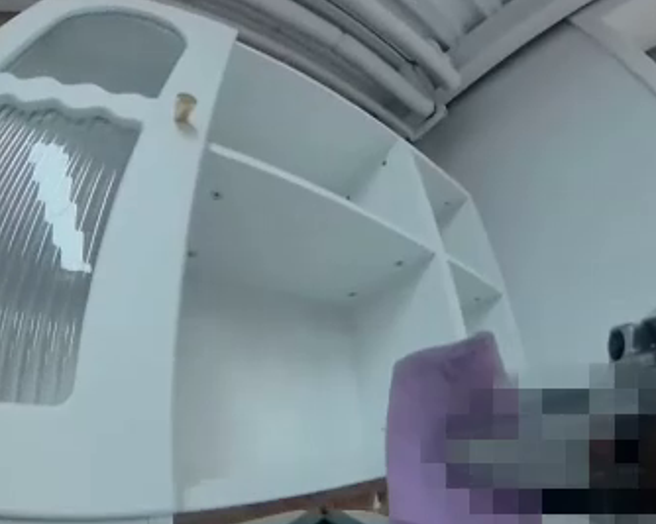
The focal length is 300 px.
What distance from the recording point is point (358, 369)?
571 mm

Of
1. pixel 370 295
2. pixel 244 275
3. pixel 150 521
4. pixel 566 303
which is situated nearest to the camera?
pixel 150 521

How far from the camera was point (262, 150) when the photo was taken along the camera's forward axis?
0.648 metres

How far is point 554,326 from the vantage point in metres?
0.807

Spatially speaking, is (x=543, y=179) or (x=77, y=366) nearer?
(x=77, y=366)

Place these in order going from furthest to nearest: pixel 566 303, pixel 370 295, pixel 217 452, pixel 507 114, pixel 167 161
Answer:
pixel 507 114
pixel 566 303
pixel 370 295
pixel 217 452
pixel 167 161

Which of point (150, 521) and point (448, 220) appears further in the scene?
point (448, 220)

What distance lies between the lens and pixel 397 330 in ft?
1.721

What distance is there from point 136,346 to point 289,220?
0.281 m

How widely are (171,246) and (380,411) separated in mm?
457

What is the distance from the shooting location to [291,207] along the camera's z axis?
0.390 m

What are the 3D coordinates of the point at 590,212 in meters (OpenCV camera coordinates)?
(0.850, -0.220, 0.831)

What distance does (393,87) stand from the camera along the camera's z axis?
119.6cm

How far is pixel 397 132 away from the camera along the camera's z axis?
1411 millimetres

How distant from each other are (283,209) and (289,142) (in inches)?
12.60

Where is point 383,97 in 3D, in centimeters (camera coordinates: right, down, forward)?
(23.9, -74.0, 131.5)

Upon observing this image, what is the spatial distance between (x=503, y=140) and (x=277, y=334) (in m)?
1.229

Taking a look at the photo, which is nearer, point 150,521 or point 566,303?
point 150,521

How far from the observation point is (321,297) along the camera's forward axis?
60.4 cm

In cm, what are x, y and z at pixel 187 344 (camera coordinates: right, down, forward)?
(-21.7, 11.7, 41.7)

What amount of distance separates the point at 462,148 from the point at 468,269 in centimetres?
98.4

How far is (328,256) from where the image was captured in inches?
19.21

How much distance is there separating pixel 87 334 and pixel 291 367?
39.1cm
